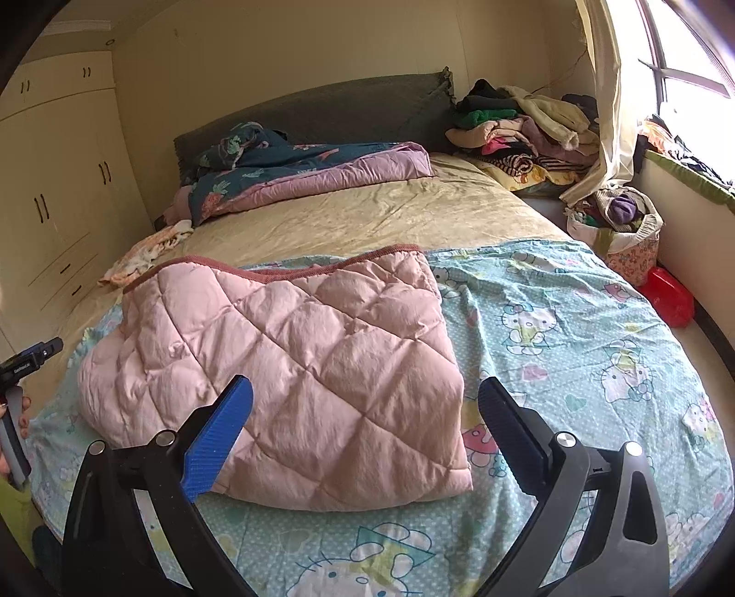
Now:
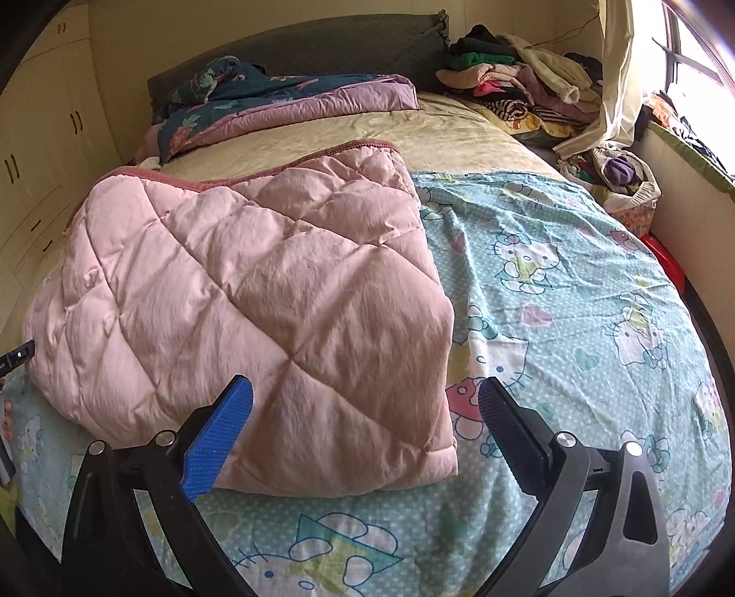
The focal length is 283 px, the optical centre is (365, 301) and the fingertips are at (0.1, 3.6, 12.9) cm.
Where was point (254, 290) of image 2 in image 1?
[335, 373]
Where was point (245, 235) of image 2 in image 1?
[318, 330]
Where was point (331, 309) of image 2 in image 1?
[389, 385]
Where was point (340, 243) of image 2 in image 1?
[389, 339]
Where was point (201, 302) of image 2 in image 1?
[290, 379]
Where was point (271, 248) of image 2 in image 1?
[339, 341]
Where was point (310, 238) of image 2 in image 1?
[368, 336]
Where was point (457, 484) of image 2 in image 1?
[473, 498]
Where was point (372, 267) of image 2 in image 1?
[412, 357]
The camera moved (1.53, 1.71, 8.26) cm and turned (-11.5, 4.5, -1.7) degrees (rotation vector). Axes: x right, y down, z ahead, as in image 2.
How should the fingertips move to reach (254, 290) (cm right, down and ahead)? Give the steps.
Same point in image 1: (335, 373)
Lens distortion: too large to triangulate
Estimated depth ~ 14.0 cm
Right of the camera ~ -5.8 cm
Down from the camera ~ -0.6 cm
Offset = (right, down, depth) - fingertips = (-5.8, -0.6, 14.0) - (0.1, 3.6, 12.9) = (-5.9, -4.2, 1.1) cm
Between the fingers? no
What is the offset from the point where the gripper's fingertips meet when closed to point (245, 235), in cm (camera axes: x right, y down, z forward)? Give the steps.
Same point in image 1: (318, 330)
Lens distortion: too large to triangulate
Estimated depth ~ 17.2 cm
Right of the camera ~ -8.0 cm
Down from the camera ~ -4.4 cm
Offset = (right, down, depth) - fingertips = (-8.0, -4.4, 17.2) - (0.1, 3.6, 12.9) = (-8.1, -8.0, 4.3) cm
Between the fingers? no
